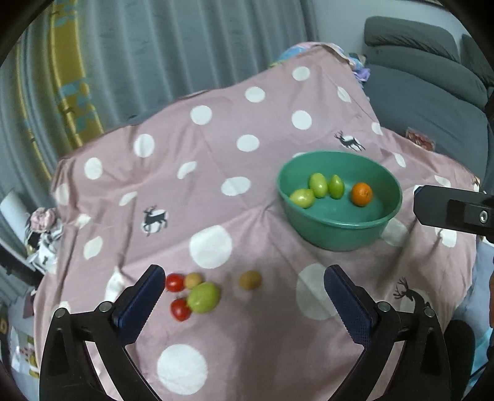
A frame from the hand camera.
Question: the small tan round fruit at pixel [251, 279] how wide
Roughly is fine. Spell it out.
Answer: thirty millimetres

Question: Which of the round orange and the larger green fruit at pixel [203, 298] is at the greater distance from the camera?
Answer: the round orange

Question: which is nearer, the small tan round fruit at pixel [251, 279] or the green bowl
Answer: the green bowl

